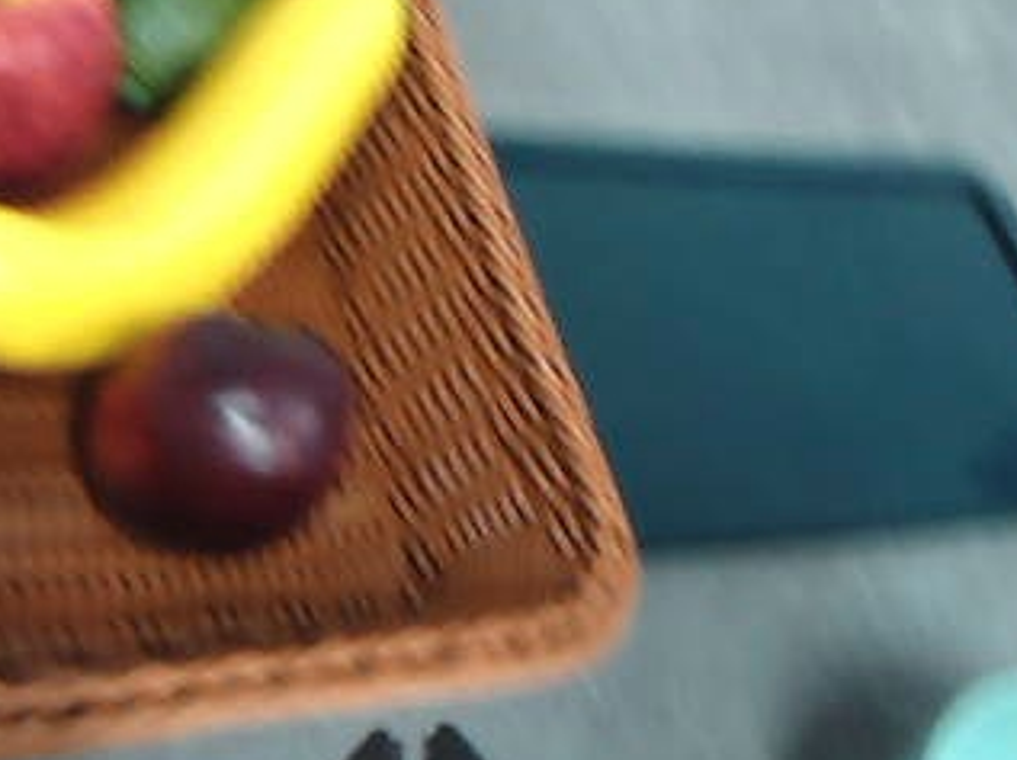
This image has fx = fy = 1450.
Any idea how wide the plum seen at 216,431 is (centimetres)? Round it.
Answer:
6 cm
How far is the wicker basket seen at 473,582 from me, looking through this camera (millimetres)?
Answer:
377 mm
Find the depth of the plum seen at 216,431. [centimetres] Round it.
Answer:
33 cm
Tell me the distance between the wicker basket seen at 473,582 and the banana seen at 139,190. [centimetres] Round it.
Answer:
13 cm
